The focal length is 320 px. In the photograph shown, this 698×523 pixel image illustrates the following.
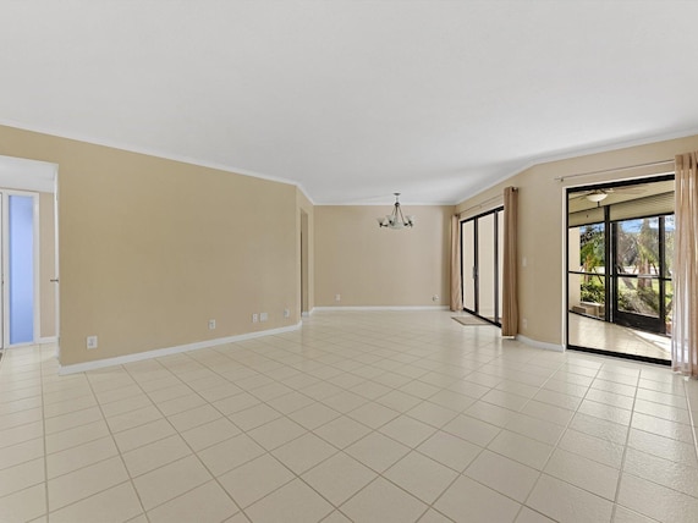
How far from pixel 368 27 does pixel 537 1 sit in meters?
0.92

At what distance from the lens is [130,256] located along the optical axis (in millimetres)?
4096

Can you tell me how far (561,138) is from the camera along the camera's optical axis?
12.1 ft

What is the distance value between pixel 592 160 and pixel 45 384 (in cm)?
680

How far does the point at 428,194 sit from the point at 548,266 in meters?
3.30

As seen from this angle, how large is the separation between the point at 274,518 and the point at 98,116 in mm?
3785

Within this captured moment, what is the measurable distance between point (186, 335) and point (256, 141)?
9.12 feet

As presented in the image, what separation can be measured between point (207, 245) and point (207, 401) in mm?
2450

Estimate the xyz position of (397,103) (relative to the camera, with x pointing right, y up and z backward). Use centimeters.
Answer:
(44, 141, -286)

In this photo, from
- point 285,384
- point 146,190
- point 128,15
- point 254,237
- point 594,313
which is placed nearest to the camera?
point 128,15

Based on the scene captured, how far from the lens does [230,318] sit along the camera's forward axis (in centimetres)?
500

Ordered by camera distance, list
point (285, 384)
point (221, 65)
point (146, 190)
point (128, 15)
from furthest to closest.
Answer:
point (146, 190), point (285, 384), point (221, 65), point (128, 15)

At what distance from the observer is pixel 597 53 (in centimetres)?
210

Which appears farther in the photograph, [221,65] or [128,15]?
[221,65]

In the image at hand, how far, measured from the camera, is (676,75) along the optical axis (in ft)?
7.74

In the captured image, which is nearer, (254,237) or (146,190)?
(146,190)

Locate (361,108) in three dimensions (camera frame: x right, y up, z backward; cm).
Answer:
(12, 141, -297)

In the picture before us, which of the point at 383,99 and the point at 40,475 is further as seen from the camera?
the point at 383,99

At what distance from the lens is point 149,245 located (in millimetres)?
4240

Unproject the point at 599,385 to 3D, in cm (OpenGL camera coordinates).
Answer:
(254, -126, -318)

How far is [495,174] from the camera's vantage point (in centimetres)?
534

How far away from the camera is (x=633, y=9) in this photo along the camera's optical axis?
1.74 m

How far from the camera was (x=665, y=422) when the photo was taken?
7.97 ft
